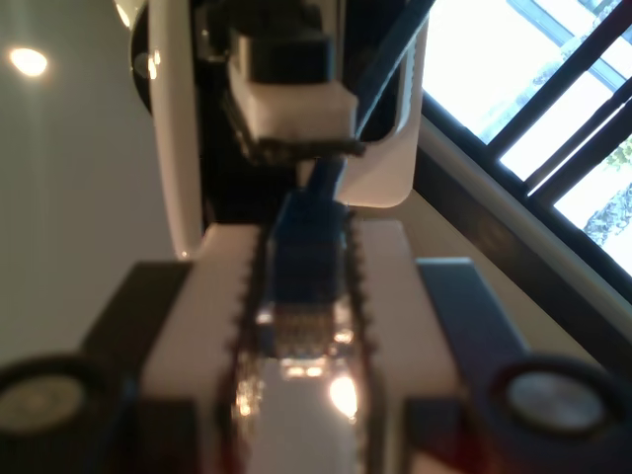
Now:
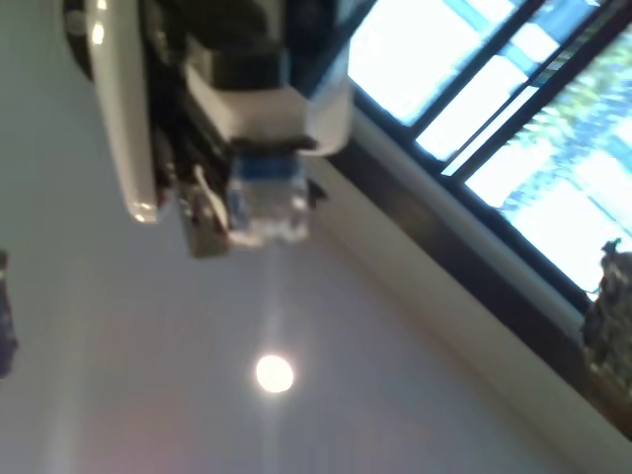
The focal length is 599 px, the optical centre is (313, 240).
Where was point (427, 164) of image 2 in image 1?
[506, 184]
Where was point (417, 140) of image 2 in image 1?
[498, 159]
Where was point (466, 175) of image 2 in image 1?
[550, 195]
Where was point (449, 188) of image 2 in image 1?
[531, 208]
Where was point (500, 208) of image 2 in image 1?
[585, 230]
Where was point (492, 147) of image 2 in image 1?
[580, 169]
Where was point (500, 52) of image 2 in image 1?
[589, 68]
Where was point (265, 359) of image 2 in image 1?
[336, 381]
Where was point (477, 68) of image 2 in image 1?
[563, 85]
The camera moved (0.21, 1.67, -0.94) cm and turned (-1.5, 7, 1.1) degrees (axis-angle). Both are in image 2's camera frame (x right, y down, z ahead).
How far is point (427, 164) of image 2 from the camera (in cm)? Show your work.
In image 1: (506, 184)
Lens distortion: small
Corrected for the turn = (506, 184) rotated by (1.5, -7, -1.1) degrees = (427, 167)
Parallax in y = 167 - 164 = 3 px, too small to triangulate
Depth: about 327.1 cm
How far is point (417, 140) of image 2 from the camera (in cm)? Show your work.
In image 1: (498, 159)
Lens distortion: small
Corrected for the turn = (498, 159) rotated by (1.5, -7, -1.1) degrees = (419, 143)
Parallax in y = 143 - 140 = 3 px, too small to triangulate
Depth: about 324.4 cm
